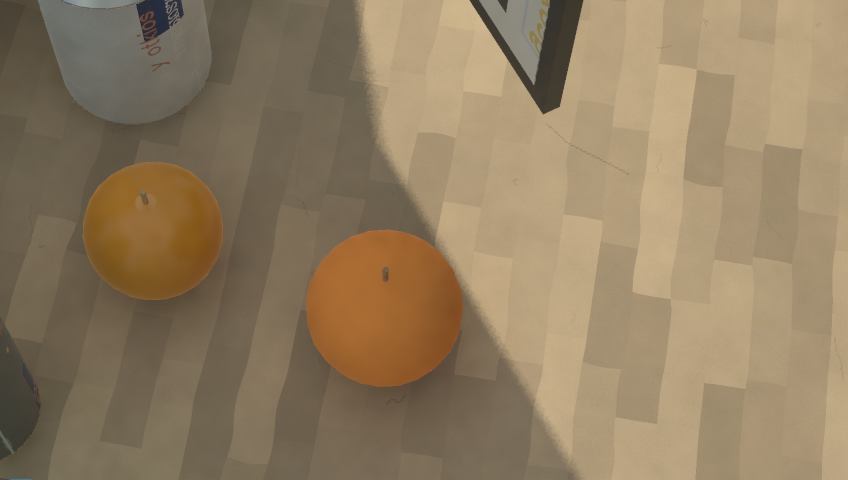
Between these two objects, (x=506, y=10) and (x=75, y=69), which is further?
(x=75, y=69)

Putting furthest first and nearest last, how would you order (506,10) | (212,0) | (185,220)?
(212,0) → (185,220) → (506,10)

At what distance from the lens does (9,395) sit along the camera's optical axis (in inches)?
26.19

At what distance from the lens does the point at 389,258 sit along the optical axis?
0.688m

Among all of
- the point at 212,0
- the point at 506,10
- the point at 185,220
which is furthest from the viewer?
the point at 212,0

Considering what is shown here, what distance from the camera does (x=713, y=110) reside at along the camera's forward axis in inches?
31.38

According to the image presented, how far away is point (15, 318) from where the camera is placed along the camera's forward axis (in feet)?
2.421

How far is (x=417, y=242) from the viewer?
0.701m

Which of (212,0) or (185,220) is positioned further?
(212,0)

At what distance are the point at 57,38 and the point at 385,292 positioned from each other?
0.194 m

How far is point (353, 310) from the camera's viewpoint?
0.680 m

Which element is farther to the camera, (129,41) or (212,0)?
(212,0)

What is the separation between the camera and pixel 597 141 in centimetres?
78.7

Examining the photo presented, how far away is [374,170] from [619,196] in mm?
119

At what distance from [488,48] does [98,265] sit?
0.229 meters

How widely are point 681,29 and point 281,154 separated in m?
0.214

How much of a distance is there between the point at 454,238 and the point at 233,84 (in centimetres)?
13.7

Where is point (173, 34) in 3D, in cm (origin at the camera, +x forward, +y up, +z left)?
(72.5, 9.3, 11.3)

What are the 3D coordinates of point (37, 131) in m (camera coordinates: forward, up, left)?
(0.779, 0.053, 0.188)

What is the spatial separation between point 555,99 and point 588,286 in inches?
5.08

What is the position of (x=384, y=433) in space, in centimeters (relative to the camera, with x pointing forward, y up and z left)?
(72.1, -8.7, 1.8)

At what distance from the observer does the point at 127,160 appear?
2.540ft

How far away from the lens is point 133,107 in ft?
2.503
